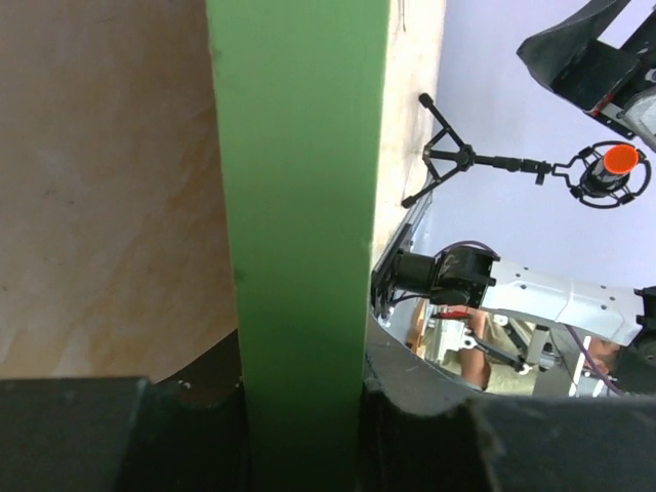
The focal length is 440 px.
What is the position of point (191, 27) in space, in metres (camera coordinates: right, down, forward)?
(-0.065, -0.103, 0.206)

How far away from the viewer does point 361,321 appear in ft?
0.23

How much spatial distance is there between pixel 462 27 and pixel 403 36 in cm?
32.4

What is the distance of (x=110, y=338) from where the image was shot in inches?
7.80

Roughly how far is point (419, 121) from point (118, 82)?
1.935 feet

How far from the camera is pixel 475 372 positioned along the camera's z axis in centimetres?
180.0

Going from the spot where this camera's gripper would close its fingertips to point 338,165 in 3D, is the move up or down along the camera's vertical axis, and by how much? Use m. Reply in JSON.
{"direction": "up", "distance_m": 0.030}

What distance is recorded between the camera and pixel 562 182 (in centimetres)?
86.2

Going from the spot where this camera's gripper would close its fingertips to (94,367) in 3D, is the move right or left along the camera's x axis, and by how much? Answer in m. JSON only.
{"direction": "left", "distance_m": 0.099}

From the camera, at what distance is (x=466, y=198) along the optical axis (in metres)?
0.96

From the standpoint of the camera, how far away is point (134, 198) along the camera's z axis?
195 mm

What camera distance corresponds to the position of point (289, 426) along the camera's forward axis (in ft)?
0.26

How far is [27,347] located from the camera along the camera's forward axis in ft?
0.53

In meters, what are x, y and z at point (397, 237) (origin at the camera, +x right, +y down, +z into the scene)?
(0.113, -0.014, 0.735)

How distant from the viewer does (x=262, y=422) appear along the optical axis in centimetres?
7.8

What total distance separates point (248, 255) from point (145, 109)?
0.16 metres

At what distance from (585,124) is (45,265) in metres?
0.87

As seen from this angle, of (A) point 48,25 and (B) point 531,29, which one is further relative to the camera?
(B) point 531,29

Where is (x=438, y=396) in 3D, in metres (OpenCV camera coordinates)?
(0.010, 0.013, 0.040)

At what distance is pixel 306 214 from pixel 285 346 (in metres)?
0.02

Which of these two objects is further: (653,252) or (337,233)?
(653,252)

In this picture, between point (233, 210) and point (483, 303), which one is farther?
point (483, 303)

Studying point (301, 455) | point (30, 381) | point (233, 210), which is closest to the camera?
point (30, 381)

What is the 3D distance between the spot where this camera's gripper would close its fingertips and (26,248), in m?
0.10

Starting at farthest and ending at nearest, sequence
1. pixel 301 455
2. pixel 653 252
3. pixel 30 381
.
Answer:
pixel 653 252 > pixel 301 455 > pixel 30 381

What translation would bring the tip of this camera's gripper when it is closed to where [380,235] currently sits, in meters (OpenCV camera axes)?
(0.079, -0.034, 0.478)

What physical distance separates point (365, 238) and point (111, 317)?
17.1 centimetres
